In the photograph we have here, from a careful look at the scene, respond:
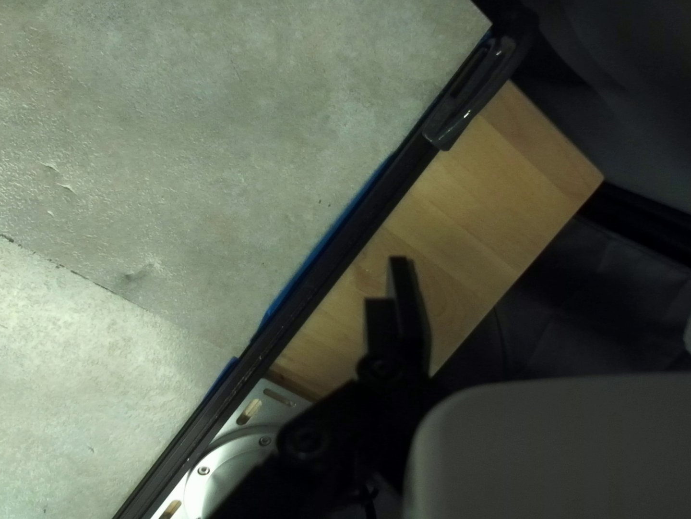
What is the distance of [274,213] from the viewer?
0.364 meters

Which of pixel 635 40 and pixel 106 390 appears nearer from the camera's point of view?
pixel 635 40

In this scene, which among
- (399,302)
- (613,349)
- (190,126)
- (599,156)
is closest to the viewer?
(399,302)

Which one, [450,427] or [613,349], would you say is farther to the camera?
[613,349]

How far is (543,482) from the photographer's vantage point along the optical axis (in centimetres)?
6.6

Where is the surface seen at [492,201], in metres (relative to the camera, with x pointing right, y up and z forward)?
(0.114, 0.045, 0.398)

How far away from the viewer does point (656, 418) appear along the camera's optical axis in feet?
0.243

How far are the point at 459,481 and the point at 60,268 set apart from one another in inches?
13.82

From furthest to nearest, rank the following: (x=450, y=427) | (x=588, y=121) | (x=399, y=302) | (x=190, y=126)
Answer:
1. (x=588, y=121)
2. (x=190, y=126)
3. (x=399, y=302)
4. (x=450, y=427)

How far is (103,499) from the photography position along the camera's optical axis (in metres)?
0.425

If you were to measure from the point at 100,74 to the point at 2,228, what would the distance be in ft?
0.395

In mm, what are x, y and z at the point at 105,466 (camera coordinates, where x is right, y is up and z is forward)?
(-194, -168, 414)

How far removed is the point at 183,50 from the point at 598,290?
133.7 centimetres

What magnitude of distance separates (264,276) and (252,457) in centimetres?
15.1

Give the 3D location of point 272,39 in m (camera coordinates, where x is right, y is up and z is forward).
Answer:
(-0.046, 0.139, 0.322)

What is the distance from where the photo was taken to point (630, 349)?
1.462 meters

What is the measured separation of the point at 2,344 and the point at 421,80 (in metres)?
0.346

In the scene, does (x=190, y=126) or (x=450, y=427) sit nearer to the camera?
(x=450, y=427)

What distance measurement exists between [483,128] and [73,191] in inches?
11.26

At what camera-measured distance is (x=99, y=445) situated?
40.5 centimetres

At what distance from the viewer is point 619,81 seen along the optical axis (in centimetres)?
31.1

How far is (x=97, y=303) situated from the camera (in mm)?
363

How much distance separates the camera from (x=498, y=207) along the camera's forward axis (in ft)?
1.316
